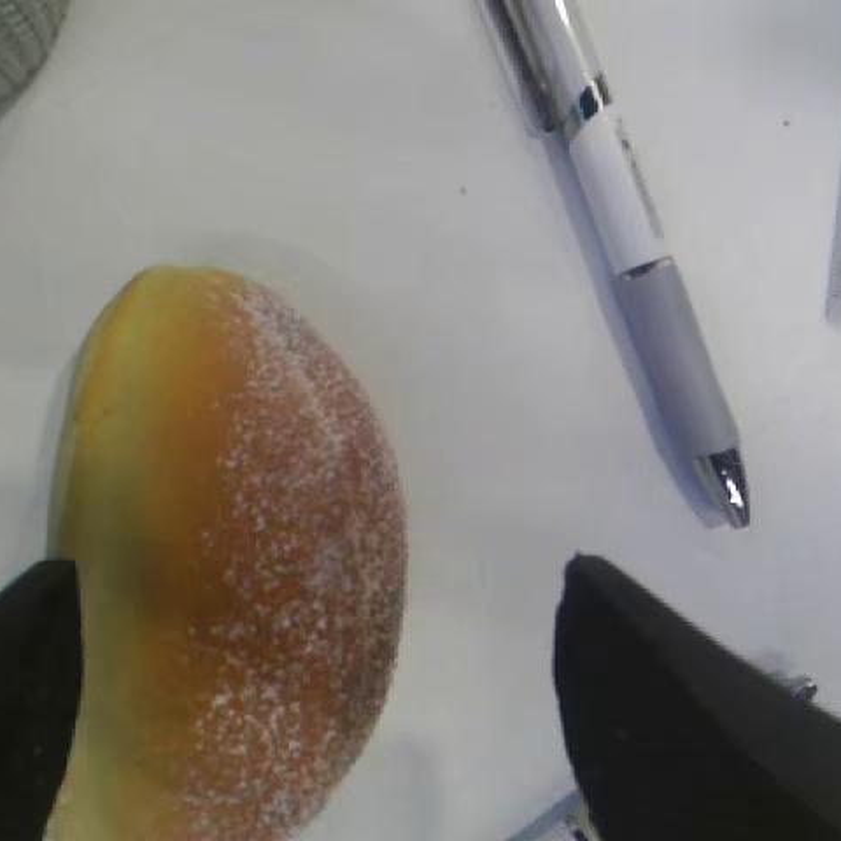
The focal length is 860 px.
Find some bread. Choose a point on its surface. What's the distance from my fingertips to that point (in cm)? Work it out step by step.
Where the fingertips would meet: pixel (317, 618), depth ≈ 12.0 cm
Bread: pixel (226, 515), depth ≈ 13.1 cm
Ahead = object depth - fingertip depth = 13.1 - 12.0 = 1.1 cm
Right of the fingertips ≈ -1.4 cm
Down from the fingertips ≈ -1.3 cm
Total distance = sqrt(ahead^2 + right^2 + down^2) = sqrt(1.1^2 + (-1.4)^2 + (-1.3)^2) = 2.2 cm
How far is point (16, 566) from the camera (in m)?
0.198
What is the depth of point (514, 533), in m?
0.185
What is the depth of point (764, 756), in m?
0.073
